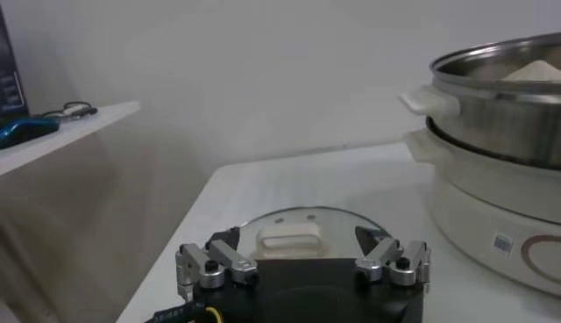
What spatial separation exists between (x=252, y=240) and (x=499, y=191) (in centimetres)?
33.4

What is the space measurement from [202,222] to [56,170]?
0.638 m

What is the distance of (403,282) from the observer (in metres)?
0.153

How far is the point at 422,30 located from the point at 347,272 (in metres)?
0.623

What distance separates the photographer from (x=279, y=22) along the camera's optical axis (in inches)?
25.11

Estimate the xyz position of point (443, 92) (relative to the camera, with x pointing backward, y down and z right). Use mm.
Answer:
(-320, -82, 181)

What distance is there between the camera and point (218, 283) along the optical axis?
0.512ft

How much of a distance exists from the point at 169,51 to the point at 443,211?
0.666m

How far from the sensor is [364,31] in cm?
62.3

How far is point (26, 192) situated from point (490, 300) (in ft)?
4.018

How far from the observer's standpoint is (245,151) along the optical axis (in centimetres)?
77.8

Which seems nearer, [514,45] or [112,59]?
[514,45]

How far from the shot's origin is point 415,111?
1.049 feet

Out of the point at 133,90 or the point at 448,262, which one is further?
the point at 133,90

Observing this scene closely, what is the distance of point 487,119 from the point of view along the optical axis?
0.273 meters

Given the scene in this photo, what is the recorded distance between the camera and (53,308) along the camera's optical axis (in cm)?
116.9

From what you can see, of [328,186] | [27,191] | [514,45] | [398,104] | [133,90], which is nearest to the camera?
[514,45]

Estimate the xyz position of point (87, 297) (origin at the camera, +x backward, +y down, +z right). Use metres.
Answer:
(-1.121, 0.514, -0.757)

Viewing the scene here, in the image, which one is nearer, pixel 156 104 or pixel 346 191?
pixel 346 191

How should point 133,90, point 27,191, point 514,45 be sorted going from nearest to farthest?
point 514,45 < point 133,90 < point 27,191

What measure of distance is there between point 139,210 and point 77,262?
390mm

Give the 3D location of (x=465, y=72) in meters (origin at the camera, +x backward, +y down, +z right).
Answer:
(-0.412, -0.135, 0.266)

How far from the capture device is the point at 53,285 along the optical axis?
111.3 centimetres
